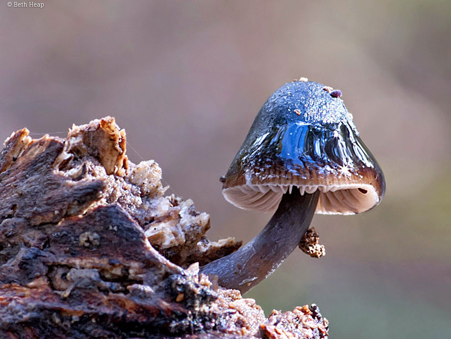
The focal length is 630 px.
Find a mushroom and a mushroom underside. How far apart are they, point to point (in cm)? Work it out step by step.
Mushroom: at (295, 176), depth: about 4.0 cm
Mushroom underside: at (325, 202), depth: about 5.2 cm
Difference across the image: about 0.4 cm
Depth difference = 5.2 - 4.0 = 1.2 cm
Straight-line distance = sqrt(difference across the image^2 + depth difference^2) = sqrt(0.4^2 + 1.2^2) = 1.3 cm
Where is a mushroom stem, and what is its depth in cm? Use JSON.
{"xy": [266, 244], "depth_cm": 4.3}
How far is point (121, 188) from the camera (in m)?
0.04
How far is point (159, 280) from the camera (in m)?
0.03
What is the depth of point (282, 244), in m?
0.04
